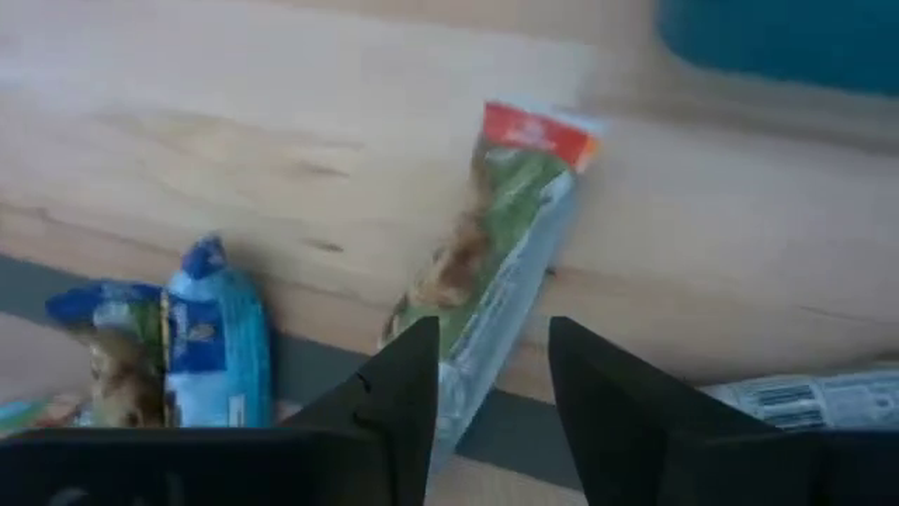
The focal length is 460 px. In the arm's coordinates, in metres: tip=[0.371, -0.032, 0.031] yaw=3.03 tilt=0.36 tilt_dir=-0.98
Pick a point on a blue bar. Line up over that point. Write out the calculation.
Blue bar: pixel (212, 345)
Where the gripper would land: (509, 309)
Offset right in the picture: about -0.101 m
Offset up in the picture: about -0.015 m
Picture right, in the arm's axes = (cos(yaw), sin(yaw)) = (cos(3.03), sin(3.03)) = (-0.994, 0.111)
Picture up, in the arm's axes = (-sin(yaw), cos(yaw)) = (-0.111, -0.994)
Move = offset right * picture right + offset up * picture up = -0.101 * (-0.994, 0.111) + (-0.015) * (-0.111, -0.994) = (0.102, 0.004) m
Target = tip + move = (0.371, -0.032) + (0.102, 0.004) = (0.473, -0.028) m
Distance to move = sqrt(0.102^2 + 0.004^2) = 0.102 m
Lined up before the move (within 0.02 m)? 0.102 >= 0.02, so no
